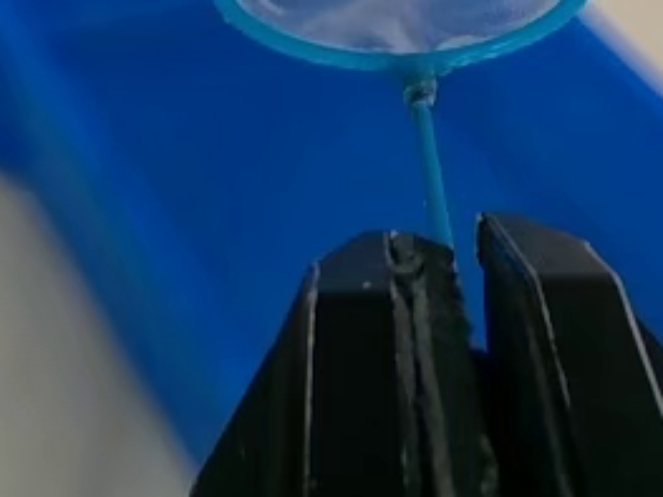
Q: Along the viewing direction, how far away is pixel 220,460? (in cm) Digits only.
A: 6.7
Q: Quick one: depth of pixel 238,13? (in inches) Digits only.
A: 7.4
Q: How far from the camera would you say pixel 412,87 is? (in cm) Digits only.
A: 18.7
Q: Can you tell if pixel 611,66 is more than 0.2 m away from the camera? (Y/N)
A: Y
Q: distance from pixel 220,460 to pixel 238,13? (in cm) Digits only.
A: 13.5
